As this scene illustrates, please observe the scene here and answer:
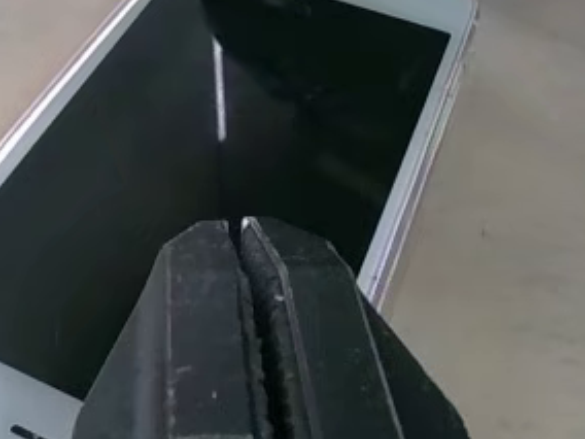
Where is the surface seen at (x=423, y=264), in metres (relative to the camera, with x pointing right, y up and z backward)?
(0.019, -0.007, -0.128)

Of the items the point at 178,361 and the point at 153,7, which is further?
the point at 153,7

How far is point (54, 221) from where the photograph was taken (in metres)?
0.115

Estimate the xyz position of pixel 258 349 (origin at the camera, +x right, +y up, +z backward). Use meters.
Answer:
(-0.003, -0.011, -0.070)

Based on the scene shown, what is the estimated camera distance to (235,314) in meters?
0.075

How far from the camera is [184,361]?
68 millimetres

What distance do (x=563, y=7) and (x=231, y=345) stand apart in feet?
0.436

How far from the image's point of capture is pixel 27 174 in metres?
0.118

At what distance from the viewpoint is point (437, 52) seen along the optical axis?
0.149 m

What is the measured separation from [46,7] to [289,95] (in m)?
0.045

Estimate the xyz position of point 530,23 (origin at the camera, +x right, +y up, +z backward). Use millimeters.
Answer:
(46, 39, -169)

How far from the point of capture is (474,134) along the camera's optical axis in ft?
0.483

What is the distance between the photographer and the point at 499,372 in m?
0.121

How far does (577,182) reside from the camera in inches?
5.81

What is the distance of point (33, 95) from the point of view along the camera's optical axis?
127 millimetres

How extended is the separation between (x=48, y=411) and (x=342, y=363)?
46 millimetres

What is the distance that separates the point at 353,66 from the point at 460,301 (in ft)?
0.149

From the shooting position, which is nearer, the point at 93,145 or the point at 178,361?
the point at 178,361

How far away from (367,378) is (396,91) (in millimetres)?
86
